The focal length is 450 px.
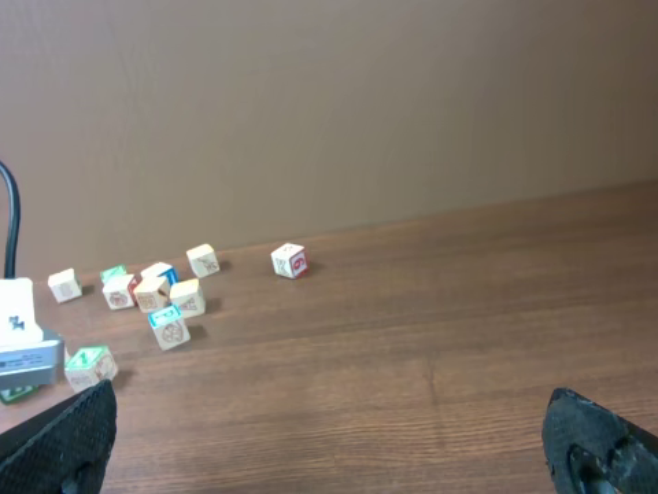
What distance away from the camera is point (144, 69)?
53.9cm

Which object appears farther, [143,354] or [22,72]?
[22,72]

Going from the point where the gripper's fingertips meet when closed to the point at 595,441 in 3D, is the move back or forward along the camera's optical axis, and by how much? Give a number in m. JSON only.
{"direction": "back", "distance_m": 0.018}

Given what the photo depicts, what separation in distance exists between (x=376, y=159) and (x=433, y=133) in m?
0.082

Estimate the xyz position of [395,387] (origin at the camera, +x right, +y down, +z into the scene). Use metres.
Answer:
(0.052, 0.110, 0.348)

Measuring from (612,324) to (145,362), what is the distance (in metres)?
0.422

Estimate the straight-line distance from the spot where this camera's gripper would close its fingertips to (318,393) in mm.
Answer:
274

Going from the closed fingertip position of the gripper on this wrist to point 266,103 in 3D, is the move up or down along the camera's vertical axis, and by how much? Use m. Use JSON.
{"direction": "up", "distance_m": 0.215}

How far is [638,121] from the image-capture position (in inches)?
22.68

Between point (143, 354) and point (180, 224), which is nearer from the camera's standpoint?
point (143, 354)

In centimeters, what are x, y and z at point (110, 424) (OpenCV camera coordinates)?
(-4.6, 3.8, 9.3)

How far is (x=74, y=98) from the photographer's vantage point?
55.3cm

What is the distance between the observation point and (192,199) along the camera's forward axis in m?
0.615

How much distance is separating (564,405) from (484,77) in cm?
54.2

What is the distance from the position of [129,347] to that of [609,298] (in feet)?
1.537

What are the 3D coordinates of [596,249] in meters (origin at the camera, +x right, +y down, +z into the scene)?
(0.288, 0.002, 0.475)

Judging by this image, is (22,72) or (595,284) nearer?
(595,284)

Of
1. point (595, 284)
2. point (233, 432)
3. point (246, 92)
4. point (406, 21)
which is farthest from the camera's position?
point (246, 92)

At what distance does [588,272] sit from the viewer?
439mm

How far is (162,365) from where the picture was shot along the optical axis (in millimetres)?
422

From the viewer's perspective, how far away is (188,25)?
517mm

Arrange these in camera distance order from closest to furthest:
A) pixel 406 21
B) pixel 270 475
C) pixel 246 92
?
pixel 270 475 < pixel 406 21 < pixel 246 92

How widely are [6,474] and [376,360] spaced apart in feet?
1.092

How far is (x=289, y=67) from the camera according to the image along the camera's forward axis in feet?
1.773

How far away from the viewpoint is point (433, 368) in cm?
35.9

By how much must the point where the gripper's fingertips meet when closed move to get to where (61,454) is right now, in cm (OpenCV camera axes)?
(-4.6, 0.1, -1.8)

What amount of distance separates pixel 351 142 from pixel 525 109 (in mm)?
227
